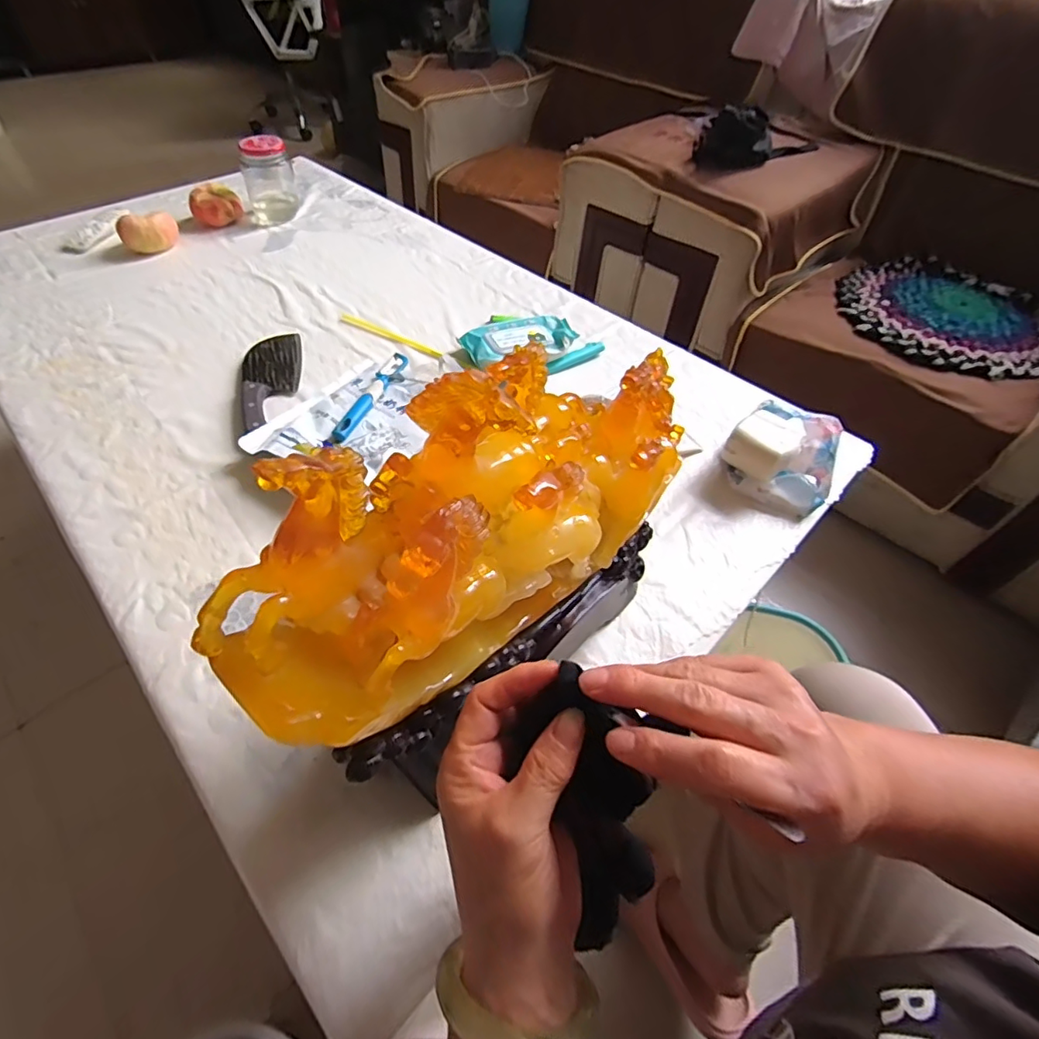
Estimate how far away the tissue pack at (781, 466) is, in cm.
62.9
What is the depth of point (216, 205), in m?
1.042
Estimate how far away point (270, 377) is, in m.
0.735
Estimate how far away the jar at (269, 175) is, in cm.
107.9
